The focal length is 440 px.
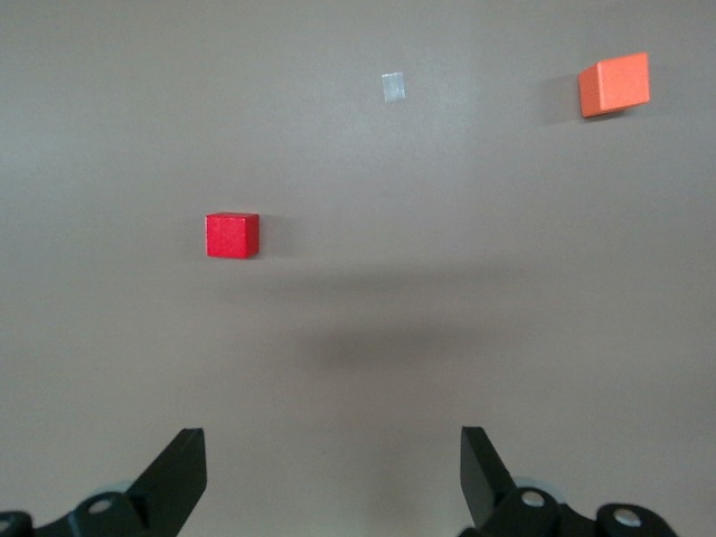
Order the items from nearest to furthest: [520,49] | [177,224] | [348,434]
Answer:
1. [520,49]
2. [177,224]
3. [348,434]

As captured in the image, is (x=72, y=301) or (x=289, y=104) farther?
(x=72, y=301)

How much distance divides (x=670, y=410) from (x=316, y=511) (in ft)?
1.667

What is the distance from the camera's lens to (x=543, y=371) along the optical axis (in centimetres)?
56.8

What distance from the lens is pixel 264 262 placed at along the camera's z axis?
564 millimetres

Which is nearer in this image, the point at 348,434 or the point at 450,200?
the point at 450,200

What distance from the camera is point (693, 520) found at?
59.1 cm

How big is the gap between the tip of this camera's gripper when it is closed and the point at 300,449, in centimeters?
49.2

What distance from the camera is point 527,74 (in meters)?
0.494

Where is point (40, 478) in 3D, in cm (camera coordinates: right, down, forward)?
(-49.0, 31.3, 65.7)

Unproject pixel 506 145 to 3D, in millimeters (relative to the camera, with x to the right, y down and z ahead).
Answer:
(171, -151, 512)

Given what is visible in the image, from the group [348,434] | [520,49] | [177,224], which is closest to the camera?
[520,49]

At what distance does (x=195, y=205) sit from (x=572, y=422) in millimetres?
575

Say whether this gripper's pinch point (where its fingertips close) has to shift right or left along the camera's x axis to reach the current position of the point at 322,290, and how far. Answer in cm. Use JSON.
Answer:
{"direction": "left", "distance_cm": 4.0}

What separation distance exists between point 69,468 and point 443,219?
2.174 ft

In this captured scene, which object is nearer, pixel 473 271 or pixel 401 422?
pixel 473 271

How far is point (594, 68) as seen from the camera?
0.465 m

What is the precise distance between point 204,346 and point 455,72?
47.5 cm

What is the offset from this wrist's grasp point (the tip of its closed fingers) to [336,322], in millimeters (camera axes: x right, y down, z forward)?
(-23, 3, 409)

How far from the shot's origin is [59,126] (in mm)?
545

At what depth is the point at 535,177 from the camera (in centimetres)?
51.7

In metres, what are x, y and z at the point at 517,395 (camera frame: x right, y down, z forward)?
(0.208, 0.163, 0.577)

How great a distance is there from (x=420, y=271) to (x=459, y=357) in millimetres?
127

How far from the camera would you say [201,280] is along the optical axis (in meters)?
0.575

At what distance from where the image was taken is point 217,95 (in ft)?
1.715

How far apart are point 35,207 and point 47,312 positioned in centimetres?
14.6

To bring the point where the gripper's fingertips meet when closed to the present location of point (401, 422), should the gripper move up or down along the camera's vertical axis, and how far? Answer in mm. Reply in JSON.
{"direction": "down", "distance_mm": 142}
